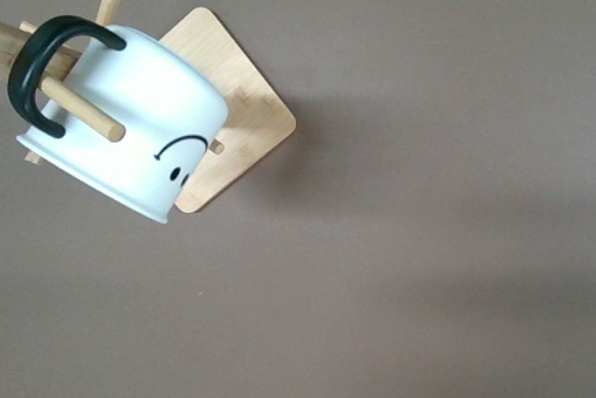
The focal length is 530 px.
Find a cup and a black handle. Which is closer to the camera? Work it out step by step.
Cup: at (143, 84), depth ≈ 28.8 cm
Black handle: at (41, 45), depth ≈ 25.4 cm
Compare the depths: 25.4 < 28.8
Closer: black handle
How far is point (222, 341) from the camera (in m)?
0.604
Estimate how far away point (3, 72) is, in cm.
27.0
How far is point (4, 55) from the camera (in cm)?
26.5
